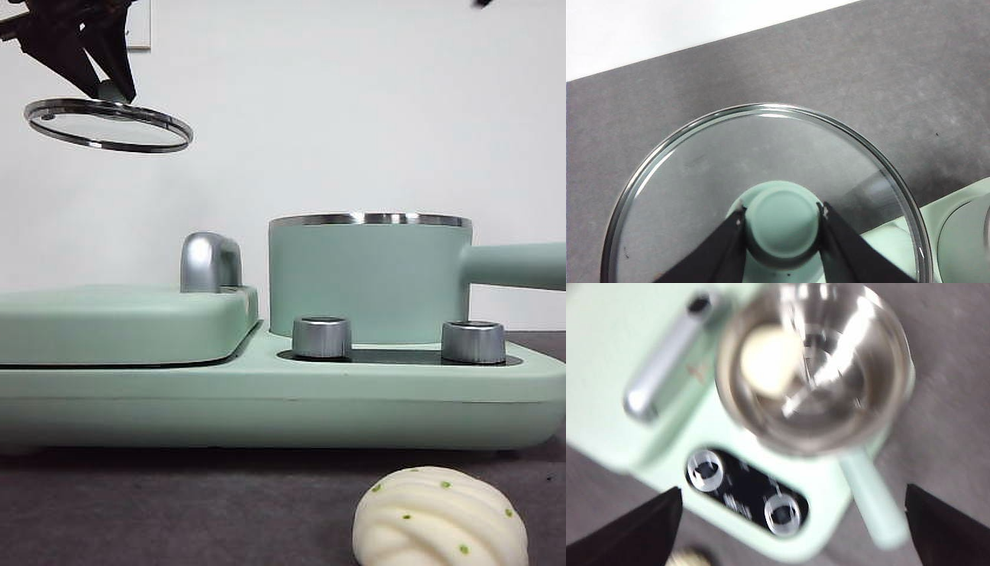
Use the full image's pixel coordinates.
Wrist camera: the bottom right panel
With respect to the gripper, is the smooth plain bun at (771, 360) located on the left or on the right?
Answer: left
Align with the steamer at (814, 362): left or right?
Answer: right
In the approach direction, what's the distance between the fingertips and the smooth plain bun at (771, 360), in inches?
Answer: approx. 7 in
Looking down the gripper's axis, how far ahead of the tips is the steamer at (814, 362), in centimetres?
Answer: approx. 20 cm
